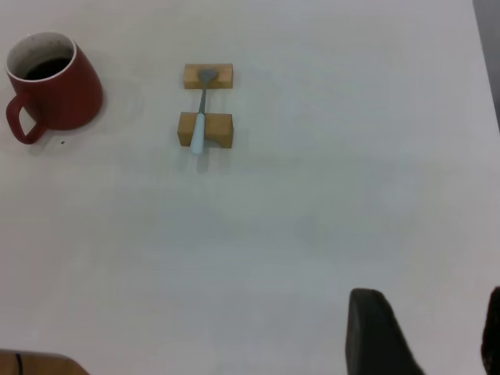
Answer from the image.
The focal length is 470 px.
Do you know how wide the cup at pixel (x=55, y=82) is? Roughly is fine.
roughly 9cm

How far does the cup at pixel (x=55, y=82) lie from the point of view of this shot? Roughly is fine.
roughly 51cm

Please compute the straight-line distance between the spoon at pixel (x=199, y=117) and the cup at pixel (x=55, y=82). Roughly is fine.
roughly 16cm

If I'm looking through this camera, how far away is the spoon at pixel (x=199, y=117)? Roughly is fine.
roughly 54cm

